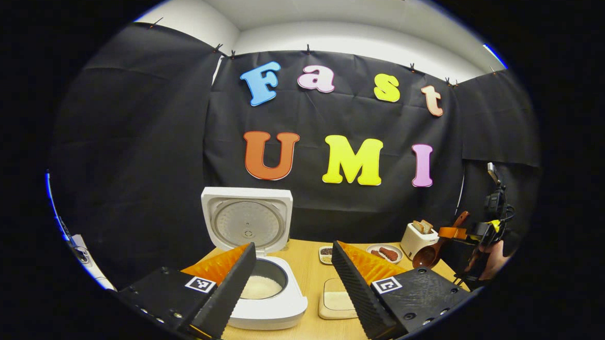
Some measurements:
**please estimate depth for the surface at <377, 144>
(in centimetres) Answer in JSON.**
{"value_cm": 83.1}

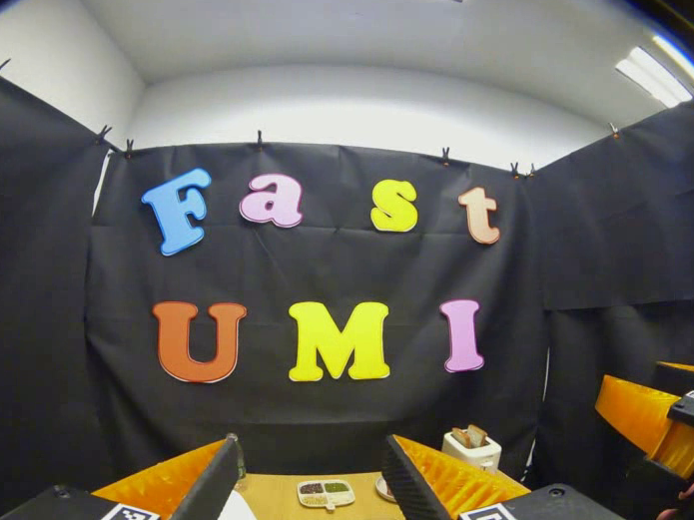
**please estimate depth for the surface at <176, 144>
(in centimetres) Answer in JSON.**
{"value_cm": 112.0}

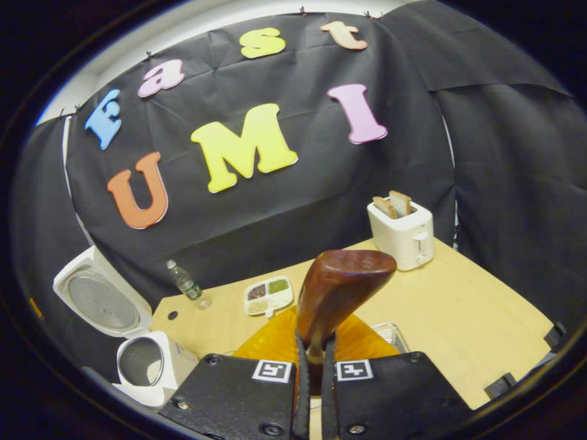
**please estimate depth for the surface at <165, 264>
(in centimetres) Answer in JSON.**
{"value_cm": 76.9}

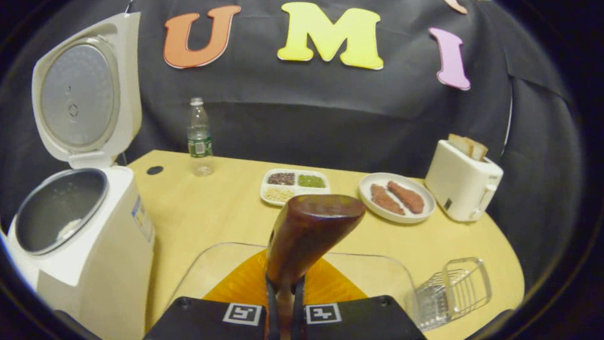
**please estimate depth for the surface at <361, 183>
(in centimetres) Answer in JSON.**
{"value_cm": 47.5}

